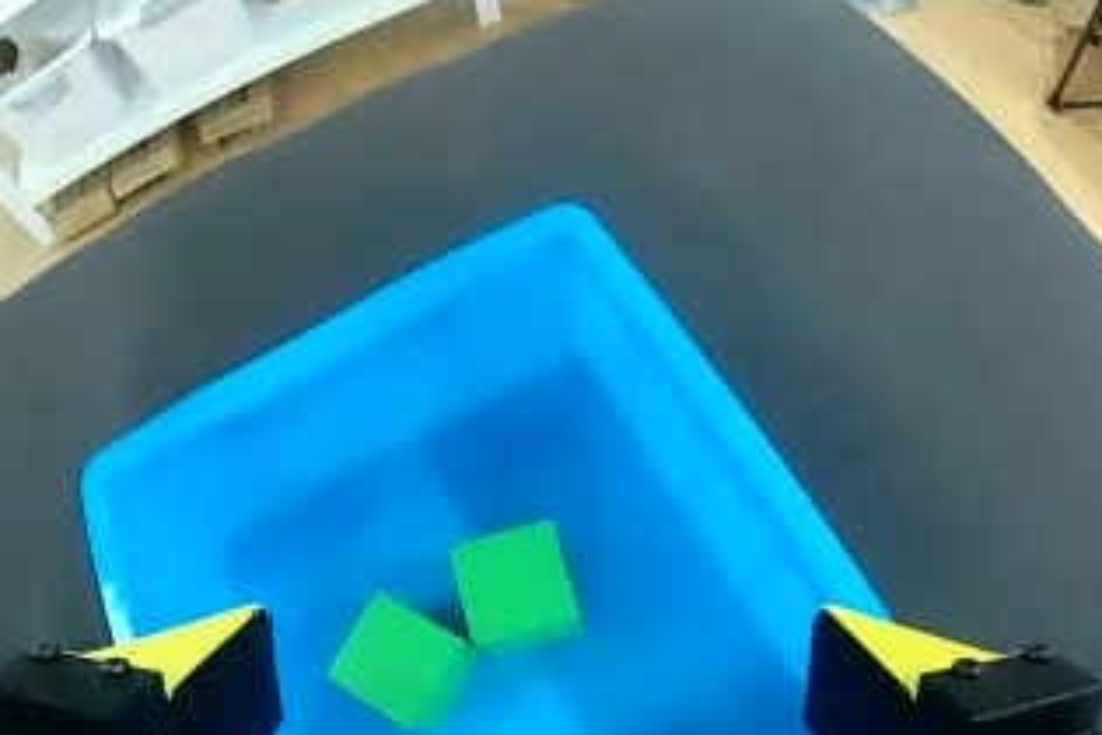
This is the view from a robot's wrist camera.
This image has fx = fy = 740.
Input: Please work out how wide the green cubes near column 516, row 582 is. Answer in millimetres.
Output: ~31 mm
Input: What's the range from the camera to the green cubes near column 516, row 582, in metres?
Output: ~0.195 m
